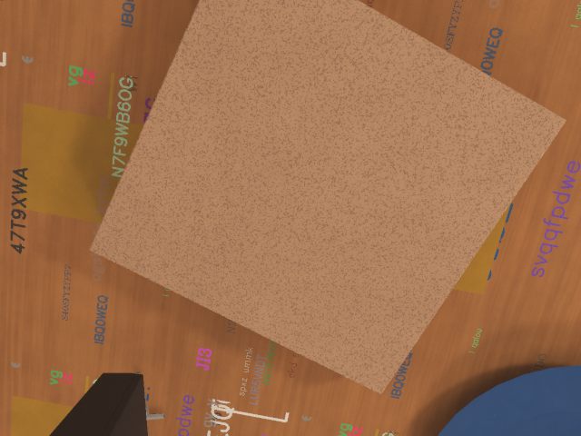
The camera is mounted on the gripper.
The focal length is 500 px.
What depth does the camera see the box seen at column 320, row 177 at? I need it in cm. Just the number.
30.1
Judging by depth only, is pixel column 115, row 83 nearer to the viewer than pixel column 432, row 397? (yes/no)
yes
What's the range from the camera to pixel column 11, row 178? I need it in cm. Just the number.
34.5
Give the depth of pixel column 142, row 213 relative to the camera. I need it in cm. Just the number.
31.2
